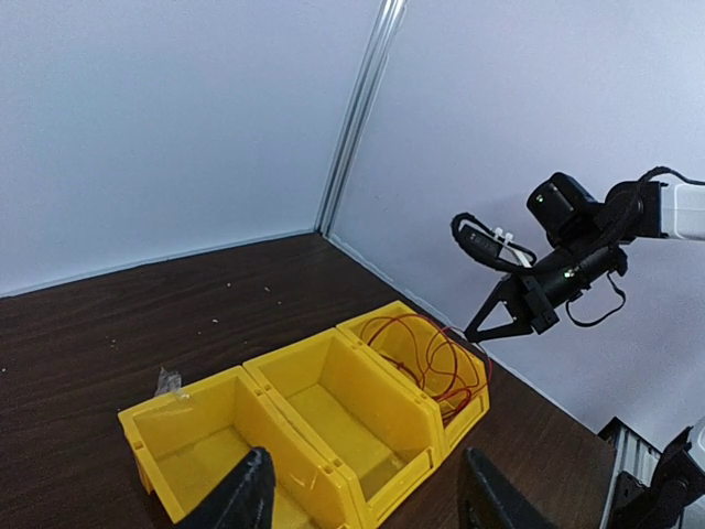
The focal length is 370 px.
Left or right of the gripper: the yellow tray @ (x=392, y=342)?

Right, no doubt.

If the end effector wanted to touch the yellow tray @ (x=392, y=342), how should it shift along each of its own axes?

You'd move 1.5 inches to the right, 7.6 inches down and 13.5 inches forward.

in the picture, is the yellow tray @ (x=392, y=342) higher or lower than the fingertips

The yellow tray @ (x=392, y=342) is higher in the picture.

